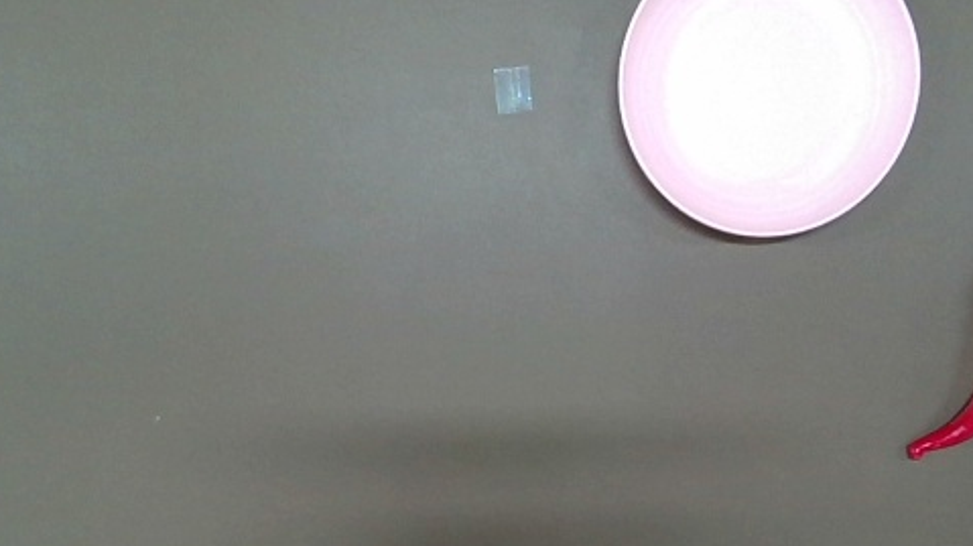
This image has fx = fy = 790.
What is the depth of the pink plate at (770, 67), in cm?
51.5
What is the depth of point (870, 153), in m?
0.522
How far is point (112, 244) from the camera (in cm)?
55.6
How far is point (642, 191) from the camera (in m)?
0.544
